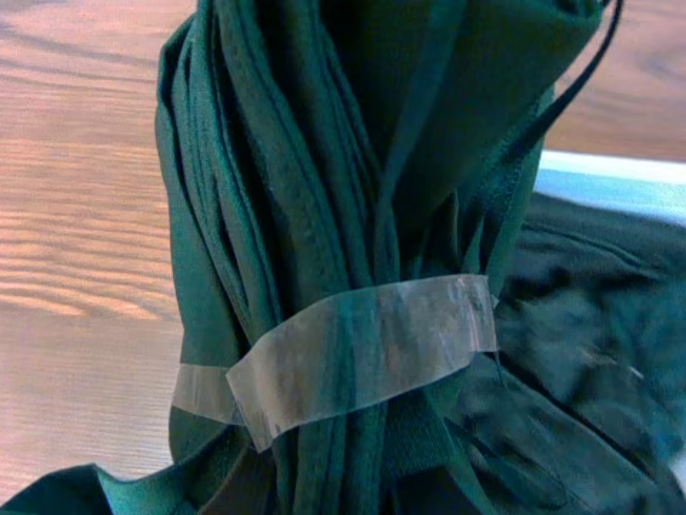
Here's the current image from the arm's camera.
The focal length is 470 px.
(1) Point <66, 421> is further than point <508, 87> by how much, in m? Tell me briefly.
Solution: Relative to point <508, 87>, point <66, 421> is further back by 0.235 m.
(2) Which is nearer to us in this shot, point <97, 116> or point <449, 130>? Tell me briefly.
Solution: Comparing point <97, 116> and point <449, 130>, the smaller distance from the camera belongs to point <449, 130>.
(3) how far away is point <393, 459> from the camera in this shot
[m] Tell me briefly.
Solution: Seen from the camera, point <393, 459> lies at a depth of 0.068 m.
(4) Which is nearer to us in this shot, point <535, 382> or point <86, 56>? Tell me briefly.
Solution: In the comparison between point <535, 382> and point <86, 56>, the closer to the camera is point <535, 382>.
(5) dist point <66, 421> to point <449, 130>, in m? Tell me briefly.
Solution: Measured in 3D, the distance from point <66, 421> to point <449, 130> is 0.370 m.
